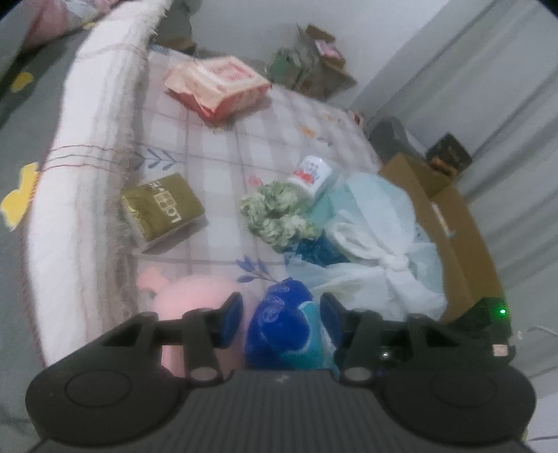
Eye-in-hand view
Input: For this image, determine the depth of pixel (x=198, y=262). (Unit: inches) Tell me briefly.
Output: It's roughly 9.8 inches from the lens.
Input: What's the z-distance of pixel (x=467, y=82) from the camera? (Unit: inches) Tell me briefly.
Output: That's 42.0 inches.
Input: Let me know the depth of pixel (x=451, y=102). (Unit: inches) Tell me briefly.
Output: 46.9 inches.
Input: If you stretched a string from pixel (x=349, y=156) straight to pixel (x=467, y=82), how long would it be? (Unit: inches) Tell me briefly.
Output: I get 54.5 inches.
